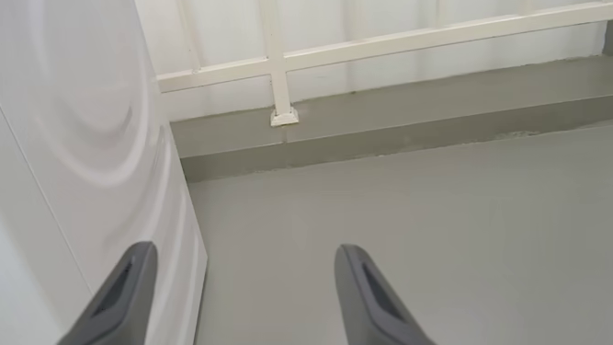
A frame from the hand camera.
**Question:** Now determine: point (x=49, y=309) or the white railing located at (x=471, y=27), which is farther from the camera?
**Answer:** the white railing located at (x=471, y=27)

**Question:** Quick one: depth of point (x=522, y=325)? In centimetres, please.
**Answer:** Somewhere near 64.6 centimetres.

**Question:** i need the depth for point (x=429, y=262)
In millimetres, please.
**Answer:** The camera is 771 millimetres from point (x=429, y=262).

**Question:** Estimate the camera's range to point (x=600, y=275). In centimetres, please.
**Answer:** The camera is 70.6 centimetres from point (x=600, y=275).

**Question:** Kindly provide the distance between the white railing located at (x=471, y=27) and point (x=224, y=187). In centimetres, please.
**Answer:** Straight line: 65.1 centimetres.

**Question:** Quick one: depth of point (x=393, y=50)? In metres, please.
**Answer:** Point (x=393, y=50) sits about 1.075 metres away.

